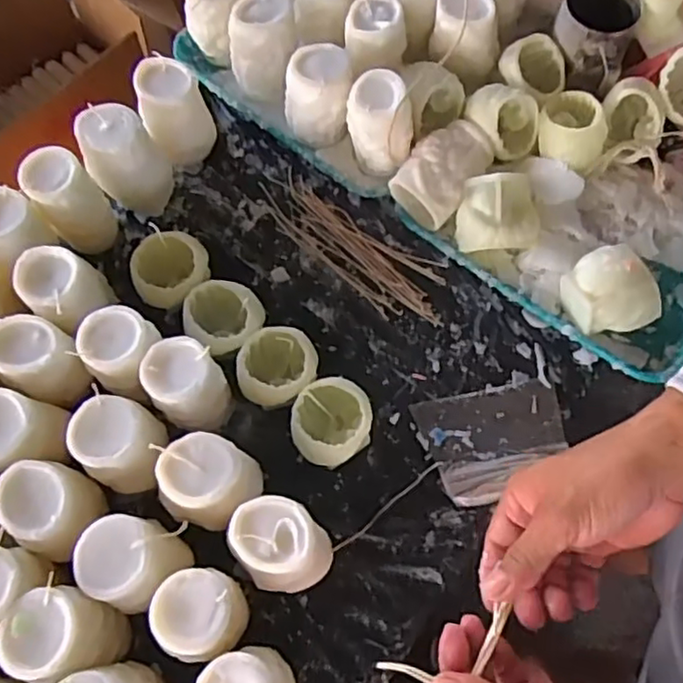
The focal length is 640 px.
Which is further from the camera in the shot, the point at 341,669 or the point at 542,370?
the point at 542,370

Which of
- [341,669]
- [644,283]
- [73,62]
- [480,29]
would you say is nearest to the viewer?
[341,669]

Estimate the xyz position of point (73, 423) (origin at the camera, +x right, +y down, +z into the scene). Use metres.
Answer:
(-0.219, 0.067, 0.525)

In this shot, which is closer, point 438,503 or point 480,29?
point 438,503

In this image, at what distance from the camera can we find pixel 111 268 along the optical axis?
69.3 cm

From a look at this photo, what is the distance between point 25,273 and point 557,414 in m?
0.506

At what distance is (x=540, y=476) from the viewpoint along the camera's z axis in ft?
1.294

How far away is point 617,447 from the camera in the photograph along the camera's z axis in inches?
14.62

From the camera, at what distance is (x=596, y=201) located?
2.244ft

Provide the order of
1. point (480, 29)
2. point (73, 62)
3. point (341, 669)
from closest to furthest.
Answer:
point (341, 669)
point (480, 29)
point (73, 62)

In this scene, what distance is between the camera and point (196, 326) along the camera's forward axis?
59.7 cm

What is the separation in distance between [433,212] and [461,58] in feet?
0.598

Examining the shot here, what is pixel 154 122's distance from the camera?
65.6 centimetres

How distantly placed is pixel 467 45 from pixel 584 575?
0.542m

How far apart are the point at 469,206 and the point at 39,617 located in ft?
1.696

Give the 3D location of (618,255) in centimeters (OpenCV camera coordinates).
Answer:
(26.4, -8.2, 61.2)

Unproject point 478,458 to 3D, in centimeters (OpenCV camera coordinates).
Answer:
(12.7, 10.9, 59.7)

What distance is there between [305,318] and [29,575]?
0.338 m

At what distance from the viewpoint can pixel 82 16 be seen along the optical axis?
1196 mm

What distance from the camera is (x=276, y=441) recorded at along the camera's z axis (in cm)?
63.0

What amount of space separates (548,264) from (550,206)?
71mm

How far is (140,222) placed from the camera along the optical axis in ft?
2.341

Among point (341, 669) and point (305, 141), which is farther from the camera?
point (305, 141)
